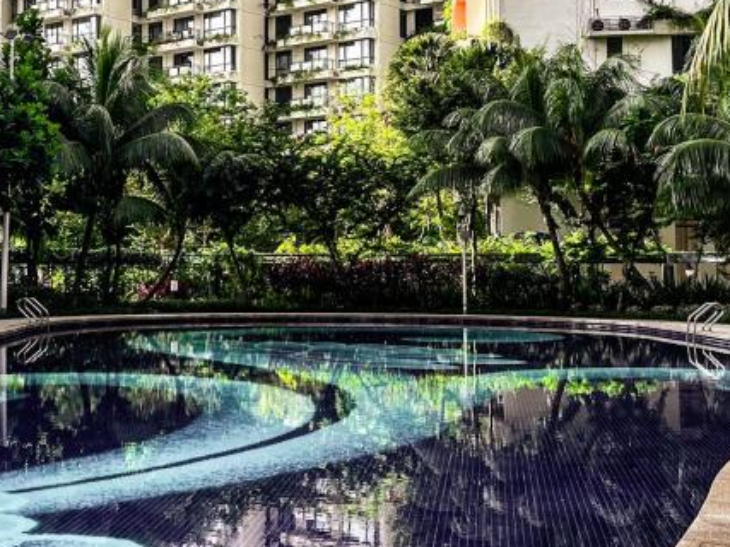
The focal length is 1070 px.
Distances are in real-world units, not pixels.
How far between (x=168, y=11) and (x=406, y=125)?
28.1 m

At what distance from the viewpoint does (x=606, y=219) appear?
26371mm

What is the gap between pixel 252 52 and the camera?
51627 mm

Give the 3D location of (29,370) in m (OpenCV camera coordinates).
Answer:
(-4.70, 1.38, 14.64)

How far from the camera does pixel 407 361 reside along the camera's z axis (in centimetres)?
1668

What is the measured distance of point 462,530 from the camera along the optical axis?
22.4 feet

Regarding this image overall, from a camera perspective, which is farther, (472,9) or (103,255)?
(472,9)

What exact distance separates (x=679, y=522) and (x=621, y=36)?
103 feet

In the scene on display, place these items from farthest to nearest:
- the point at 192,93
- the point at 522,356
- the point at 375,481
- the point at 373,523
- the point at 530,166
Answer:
the point at 192,93, the point at 530,166, the point at 522,356, the point at 375,481, the point at 373,523

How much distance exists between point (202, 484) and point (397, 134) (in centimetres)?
2573

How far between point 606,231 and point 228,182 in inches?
354

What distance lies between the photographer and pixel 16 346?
17.6m

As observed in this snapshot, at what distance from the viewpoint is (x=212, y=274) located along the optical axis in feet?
84.4

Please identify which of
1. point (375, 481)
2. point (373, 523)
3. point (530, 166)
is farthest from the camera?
point (530, 166)

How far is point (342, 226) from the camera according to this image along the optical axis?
1013 inches

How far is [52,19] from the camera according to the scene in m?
53.1

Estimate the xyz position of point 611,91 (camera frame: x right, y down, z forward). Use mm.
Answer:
(5363, -4072, 24549)

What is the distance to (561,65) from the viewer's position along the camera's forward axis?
81.8 ft

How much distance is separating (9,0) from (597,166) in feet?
133

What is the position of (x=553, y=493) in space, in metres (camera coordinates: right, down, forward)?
(1.28, 1.52, 7.93)

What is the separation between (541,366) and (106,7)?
41.7 m

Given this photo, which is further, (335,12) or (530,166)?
(335,12)

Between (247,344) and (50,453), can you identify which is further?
(247,344)
